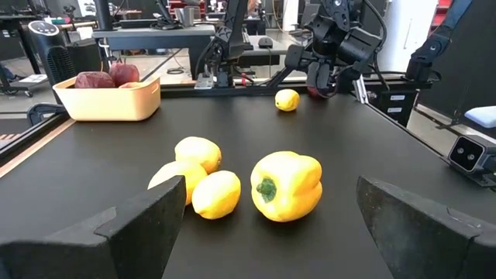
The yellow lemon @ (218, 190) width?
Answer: roughly 6.1 centimeters
